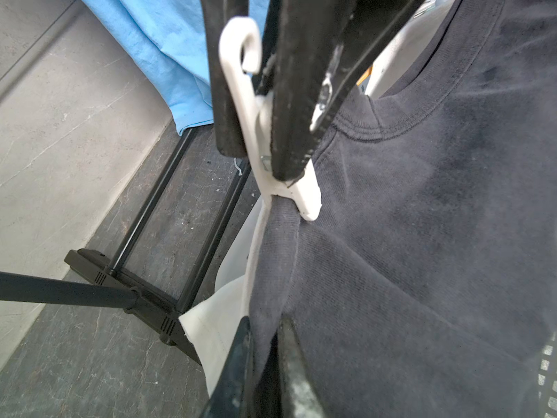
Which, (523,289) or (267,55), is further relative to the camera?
(523,289)

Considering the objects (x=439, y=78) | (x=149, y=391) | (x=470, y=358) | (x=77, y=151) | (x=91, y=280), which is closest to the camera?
(x=470, y=358)

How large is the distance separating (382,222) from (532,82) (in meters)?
0.12

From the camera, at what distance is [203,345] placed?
0.594ft

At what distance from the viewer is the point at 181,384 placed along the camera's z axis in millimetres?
292

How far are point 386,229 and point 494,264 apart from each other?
0.04m

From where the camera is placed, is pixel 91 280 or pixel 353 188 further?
pixel 91 280

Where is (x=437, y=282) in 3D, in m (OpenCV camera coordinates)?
(0.066, 0.028, 0.102)

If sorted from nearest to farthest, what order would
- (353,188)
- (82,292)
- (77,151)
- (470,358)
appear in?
(470,358)
(353,188)
(82,292)
(77,151)

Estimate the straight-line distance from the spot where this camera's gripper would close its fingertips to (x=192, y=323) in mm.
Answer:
119

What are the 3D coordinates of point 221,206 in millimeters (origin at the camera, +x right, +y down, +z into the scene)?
(-93, -4, 376)

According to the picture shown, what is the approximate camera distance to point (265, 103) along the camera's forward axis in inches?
2.49

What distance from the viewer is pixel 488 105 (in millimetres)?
136

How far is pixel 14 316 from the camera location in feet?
1.35

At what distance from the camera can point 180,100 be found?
435 mm

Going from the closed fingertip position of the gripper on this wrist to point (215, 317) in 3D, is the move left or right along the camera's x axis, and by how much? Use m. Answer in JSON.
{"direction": "left", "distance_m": 0.046}

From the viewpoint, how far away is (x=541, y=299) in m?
0.10

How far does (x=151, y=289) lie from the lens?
345 mm

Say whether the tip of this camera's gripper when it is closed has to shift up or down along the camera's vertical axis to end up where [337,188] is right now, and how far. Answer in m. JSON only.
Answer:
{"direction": "up", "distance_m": 0.057}

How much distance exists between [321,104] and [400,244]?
0.08 m

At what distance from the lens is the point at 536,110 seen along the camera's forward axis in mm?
130

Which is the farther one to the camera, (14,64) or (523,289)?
(14,64)

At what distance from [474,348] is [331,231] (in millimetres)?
65

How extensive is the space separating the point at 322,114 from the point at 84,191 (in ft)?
1.81

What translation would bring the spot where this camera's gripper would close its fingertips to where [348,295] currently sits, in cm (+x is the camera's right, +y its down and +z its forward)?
(3.3, -1.4, 0.0)

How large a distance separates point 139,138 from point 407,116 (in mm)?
541

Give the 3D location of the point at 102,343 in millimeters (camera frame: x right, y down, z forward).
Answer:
(-270, 193, 351)
